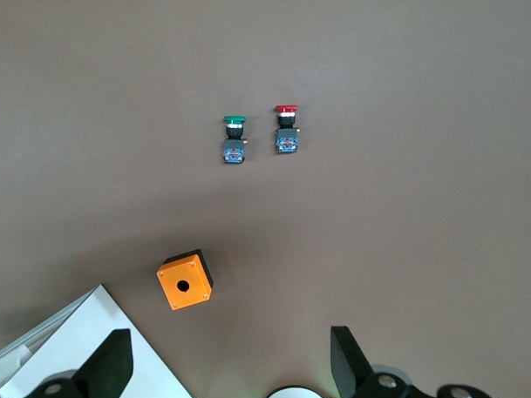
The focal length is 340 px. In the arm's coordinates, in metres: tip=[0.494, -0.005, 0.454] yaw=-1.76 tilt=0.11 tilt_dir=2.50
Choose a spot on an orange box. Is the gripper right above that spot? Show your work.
Orange box: at (185, 278)
Spot straight below the gripper: (257, 189)
Gap right in the image ≈ -0.125 m
Gap up in the image ≈ -0.145 m
Image right, in the arm's axes = (cos(yaw), sin(yaw)) = (cos(-1.76), sin(-1.76)) = (-0.188, -0.982)
Image up, in the arm's axes = (-sin(yaw), cos(yaw)) = (0.982, -0.188)
Move = gap right * image right + gap up * image up = -0.125 * (-0.188, -0.982) + (-0.145) * (0.982, -0.188) = (-0.119, 0.150) m
New position = tip + move = (0.494, -0.005) + (-0.119, 0.150) = (0.375, 0.145) m
Length of the move = sqrt((-0.119)^2 + 0.150^2) = 0.191 m
Lined up (within 0.02 m)? 0.191 >= 0.02, so no
